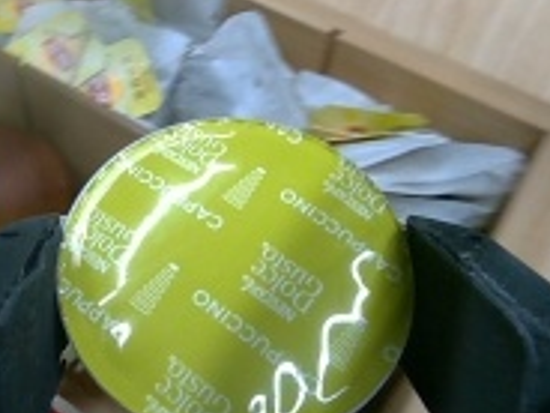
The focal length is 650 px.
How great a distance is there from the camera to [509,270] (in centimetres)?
8.3

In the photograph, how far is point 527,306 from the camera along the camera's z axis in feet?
0.247

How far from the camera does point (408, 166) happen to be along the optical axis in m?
0.181

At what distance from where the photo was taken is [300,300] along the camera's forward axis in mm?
83

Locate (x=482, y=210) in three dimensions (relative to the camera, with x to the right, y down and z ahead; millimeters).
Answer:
(55, 1, 187)

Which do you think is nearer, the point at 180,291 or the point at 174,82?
the point at 180,291

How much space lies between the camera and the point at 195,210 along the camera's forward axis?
3.41 inches

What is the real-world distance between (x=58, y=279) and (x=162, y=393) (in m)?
0.020

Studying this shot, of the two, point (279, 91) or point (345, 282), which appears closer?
point (345, 282)

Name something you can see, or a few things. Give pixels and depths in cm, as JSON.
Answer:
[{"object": "yellow-green cappuccino capsule", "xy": [231, 279], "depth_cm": 8.2}]

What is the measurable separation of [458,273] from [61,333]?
0.052 metres

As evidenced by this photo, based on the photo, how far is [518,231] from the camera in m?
0.172

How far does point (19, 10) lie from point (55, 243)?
0.552 feet

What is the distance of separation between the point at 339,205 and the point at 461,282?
19mm

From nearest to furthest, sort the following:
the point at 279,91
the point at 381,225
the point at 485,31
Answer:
the point at 381,225 → the point at 279,91 → the point at 485,31

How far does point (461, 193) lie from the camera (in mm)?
184

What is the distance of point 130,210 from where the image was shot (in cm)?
8.6

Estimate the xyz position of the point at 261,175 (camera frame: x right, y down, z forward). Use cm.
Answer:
(-0.2, -0.4, 9.1)
